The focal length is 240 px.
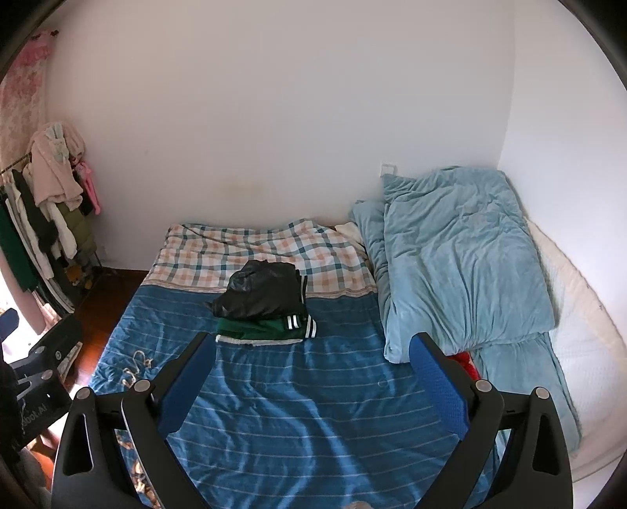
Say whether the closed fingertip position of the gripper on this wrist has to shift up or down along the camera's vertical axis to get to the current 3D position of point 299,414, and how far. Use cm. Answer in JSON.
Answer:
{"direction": "down", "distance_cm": 43.2}

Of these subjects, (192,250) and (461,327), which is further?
(192,250)

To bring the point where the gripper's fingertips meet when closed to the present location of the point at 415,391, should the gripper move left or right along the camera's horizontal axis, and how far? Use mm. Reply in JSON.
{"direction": "right", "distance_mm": 371}

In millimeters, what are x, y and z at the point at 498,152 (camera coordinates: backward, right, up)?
(-1131, 1250, 767)

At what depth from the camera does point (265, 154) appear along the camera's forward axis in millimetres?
1163

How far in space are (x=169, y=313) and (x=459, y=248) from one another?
1.357m

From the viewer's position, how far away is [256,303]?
0.788m

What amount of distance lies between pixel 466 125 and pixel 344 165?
2.693 feet

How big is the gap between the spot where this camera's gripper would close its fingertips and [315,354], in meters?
0.772

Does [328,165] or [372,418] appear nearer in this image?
[372,418]

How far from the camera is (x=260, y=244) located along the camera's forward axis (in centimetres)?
133.2

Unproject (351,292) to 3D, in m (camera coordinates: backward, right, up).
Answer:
(-1.105, 0.172, -0.128)

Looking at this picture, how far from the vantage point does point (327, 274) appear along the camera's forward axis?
1169mm

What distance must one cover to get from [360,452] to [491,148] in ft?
5.866

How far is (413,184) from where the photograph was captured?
1.254 meters

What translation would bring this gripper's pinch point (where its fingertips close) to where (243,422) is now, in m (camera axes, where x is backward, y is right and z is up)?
(-0.475, -0.221, -0.452)

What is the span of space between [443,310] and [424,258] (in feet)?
0.908

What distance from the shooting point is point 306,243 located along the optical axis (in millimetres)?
1296

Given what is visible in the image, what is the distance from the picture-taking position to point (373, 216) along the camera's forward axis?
50.62 inches

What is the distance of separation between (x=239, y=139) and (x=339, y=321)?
40.64 inches

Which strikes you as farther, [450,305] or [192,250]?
[192,250]

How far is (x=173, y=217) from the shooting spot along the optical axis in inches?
53.47

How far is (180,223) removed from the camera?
1388 mm

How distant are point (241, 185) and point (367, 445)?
4.462ft

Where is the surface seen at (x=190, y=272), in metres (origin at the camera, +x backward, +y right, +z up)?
(-1.101, -0.626, -0.036)
